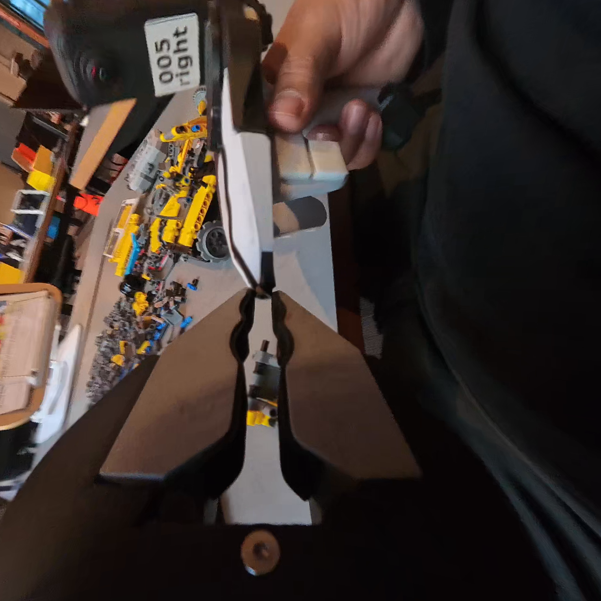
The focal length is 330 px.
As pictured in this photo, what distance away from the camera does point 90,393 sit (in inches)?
18.55

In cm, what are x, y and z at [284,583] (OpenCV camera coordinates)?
(-0.3, 4.0, 4.4)

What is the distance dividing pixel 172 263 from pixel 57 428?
1.399ft

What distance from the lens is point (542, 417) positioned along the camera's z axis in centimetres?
13.2

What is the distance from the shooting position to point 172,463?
2.42 inches

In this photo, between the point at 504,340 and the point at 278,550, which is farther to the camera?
the point at 504,340

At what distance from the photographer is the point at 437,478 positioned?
0.213 ft

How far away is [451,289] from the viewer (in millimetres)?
165

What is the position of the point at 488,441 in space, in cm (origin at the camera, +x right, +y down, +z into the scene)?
(9.7, 7.6, 18.1)

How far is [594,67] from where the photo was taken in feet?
0.351

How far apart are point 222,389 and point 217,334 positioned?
0.080 ft

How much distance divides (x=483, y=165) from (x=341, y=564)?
0.146 metres

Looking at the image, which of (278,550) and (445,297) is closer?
(278,550)

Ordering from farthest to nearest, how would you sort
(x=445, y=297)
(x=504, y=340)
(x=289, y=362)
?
1. (x=445, y=297)
2. (x=504, y=340)
3. (x=289, y=362)

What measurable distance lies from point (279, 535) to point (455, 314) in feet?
0.460

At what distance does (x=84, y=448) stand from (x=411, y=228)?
0.273 meters

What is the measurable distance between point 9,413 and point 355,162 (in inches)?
23.21

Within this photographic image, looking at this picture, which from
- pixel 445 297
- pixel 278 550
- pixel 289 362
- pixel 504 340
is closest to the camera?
pixel 278 550

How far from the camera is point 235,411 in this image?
0.075m

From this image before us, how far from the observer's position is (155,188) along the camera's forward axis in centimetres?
56.7

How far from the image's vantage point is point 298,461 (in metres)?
0.069

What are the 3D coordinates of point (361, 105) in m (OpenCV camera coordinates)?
(0.030, -0.102, 0.188)
